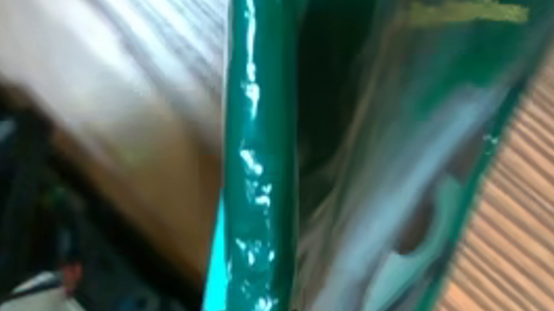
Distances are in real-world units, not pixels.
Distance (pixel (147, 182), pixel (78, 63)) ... 0.088 meters
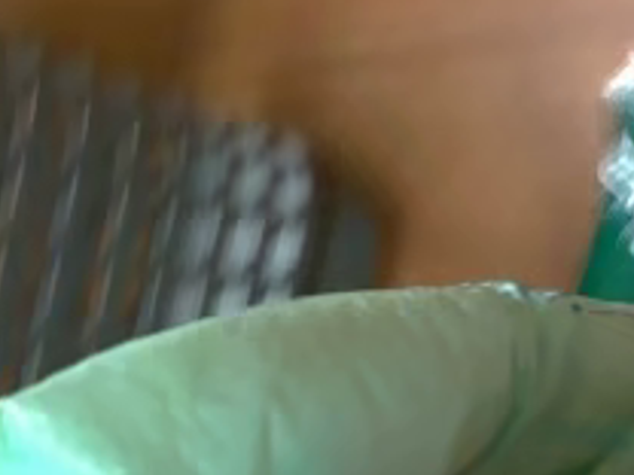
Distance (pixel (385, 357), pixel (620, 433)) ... 0.031 meters
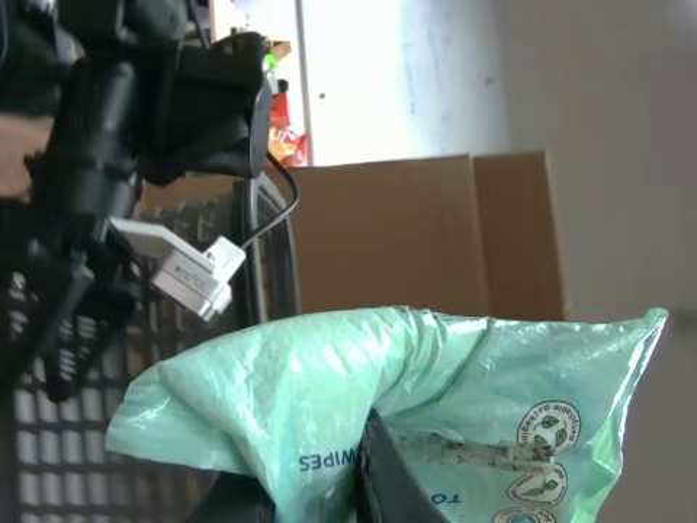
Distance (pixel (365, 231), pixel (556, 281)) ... 0.353 meters
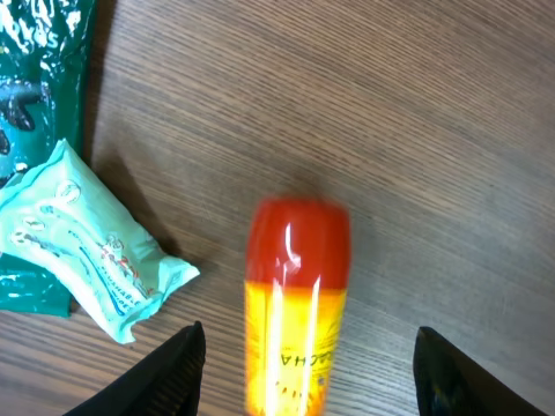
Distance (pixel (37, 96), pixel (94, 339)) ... 0.178 meters
